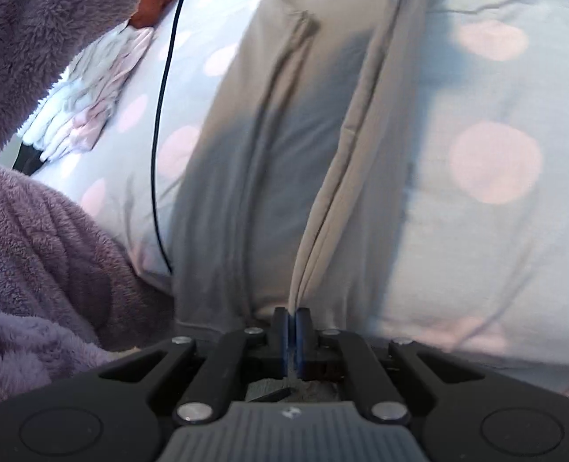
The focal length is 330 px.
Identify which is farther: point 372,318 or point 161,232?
point 161,232

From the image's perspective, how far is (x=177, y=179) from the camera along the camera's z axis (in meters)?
0.364

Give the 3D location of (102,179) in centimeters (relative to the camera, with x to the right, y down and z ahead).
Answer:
(-28.3, -8.1, 45.3)

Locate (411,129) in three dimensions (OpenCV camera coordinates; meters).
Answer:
(0.106, -0.086, 0.253)

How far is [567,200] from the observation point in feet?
0.581

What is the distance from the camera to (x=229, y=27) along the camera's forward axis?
0.453 meters

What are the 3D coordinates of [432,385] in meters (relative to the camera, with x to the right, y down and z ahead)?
(0.032, 0.033, 0.060)

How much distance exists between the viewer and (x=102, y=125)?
0.499 metres

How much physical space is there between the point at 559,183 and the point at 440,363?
0.704ft

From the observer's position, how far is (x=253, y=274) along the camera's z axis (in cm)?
28.2

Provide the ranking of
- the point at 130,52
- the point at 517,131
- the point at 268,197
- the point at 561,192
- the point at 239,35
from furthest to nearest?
1. the point at 130,52
2. the point at 239,35
3. the point at 268,197
4. the point at 517,131
5. the point at 561,192

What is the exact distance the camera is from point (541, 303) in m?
0.169

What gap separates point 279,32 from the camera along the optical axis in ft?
1.274

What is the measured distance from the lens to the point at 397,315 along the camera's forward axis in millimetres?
213

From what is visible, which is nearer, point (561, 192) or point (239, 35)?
point (561, 192)

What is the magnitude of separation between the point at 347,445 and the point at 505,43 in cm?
36.9

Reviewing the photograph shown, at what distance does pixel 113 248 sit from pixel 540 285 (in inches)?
17.06

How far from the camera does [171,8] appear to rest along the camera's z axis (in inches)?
24.02

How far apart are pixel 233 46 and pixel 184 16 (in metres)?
0.268

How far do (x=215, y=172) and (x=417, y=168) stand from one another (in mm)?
201

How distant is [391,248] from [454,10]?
0.984 feet

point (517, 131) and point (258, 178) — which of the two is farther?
point (258, 178)

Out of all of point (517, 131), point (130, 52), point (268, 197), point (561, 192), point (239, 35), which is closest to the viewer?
point (561, 192)
